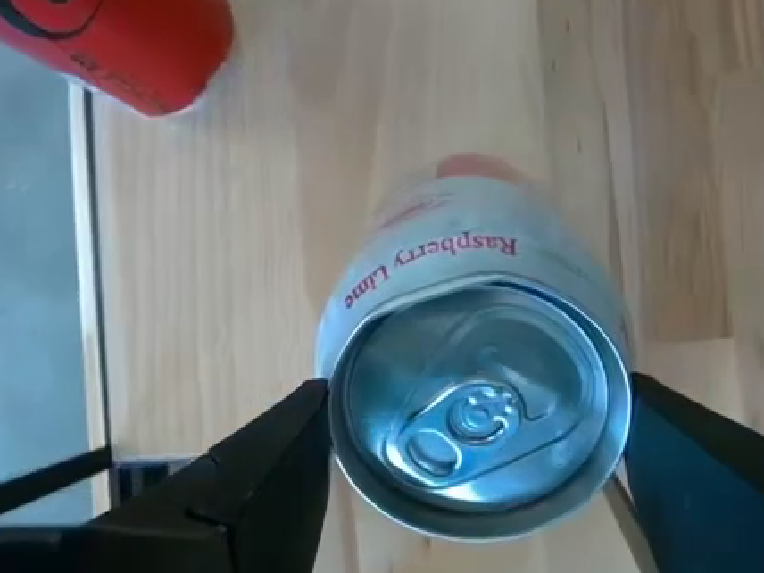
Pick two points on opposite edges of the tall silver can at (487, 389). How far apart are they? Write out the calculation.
Physical span: about 6.3 cm
Opposite edges: (368, 240), (580, 505)
Apparent span = sqrt((580 - 368)^2 + (505 - 240)^2) = 339 px
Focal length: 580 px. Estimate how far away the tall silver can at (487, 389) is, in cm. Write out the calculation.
Distance from the camera = focal length * physical span / apparent span = 580 * 6.3 / 339 = 10.8 cm
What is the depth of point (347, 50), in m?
0.23
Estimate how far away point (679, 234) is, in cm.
25.6
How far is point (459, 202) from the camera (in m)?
0.12
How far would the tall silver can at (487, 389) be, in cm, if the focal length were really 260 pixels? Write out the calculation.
Distance from the camera = focal length * physical span / apparent span = 260 * 6.3 / 339 = 4.8 cm
